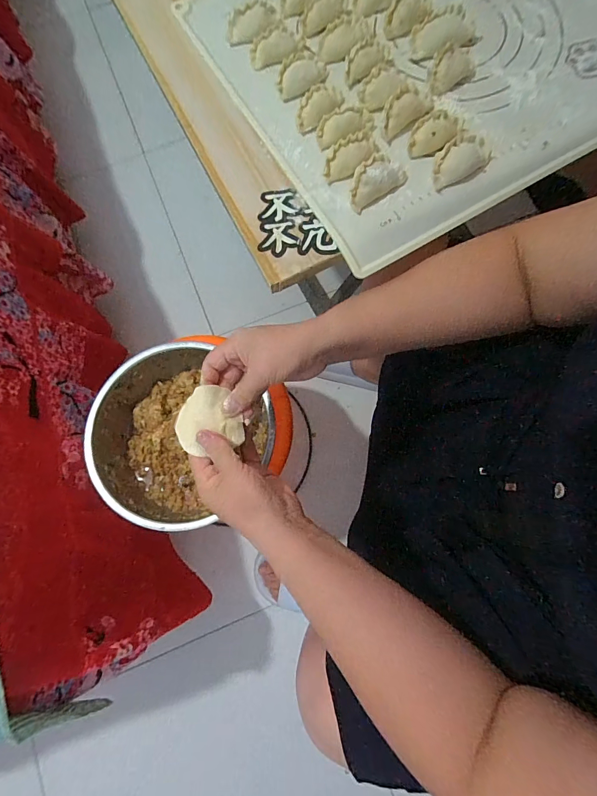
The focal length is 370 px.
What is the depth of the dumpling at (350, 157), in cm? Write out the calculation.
Opposite edges: (324, 176), (372, 137)
Actual size ≈ 5.9 cm
Size in pixels = sqrt((372 - 324)^2 + (176 - 137)^2) = 62 px
Depth = focal length * actual size / size in pixels = 370 * 5.9 / 62 = 35.2 cm
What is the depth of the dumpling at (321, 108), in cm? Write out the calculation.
Opposite edges: (298, 129), (338, 92)
Actual size ≈ 5.4 cm
Size in pixels = sqrt((338 - 298)^2 + (129 - 92)^2) = 54 px
Depth = focal length * actual size / size in pixels = 370 * 5.4 / 54 = 37.0 cm
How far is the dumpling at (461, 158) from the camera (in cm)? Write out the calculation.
Opposite edges: (433, 183), (484, 141)
Actual size ≈ 6.1 cm
Size in pixels = sqrt((484 - 433)^2 + (183 - 141)^2) = 66 px
Depth = focal length * actual size / size in pixels = 370 * 6.1 / 66 = 34.2 cm
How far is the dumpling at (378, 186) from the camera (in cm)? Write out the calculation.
Opposite edges: (351, 204), (400, 165)
Actual size ≈ 5.8 cm
Size in pixels = sqrt((400 - 351)^2 + (204 - 165)^2) = 63 px
Depth = focal length * actual size / size in pixels = 370 * 5.8 / 63 = 34.1 cm
